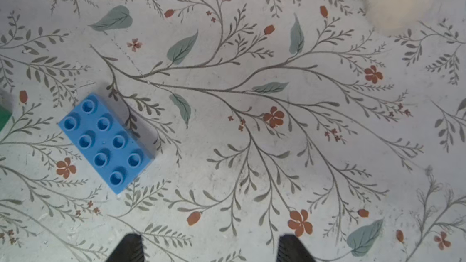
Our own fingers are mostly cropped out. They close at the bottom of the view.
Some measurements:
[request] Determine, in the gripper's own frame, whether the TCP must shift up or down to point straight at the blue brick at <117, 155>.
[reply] down
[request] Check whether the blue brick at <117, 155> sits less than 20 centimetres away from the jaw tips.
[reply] yes
